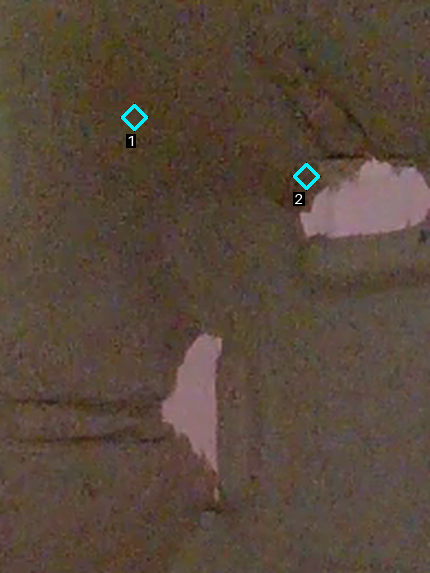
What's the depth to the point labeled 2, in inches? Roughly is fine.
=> 4 inches
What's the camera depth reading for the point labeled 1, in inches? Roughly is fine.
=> 4 inches
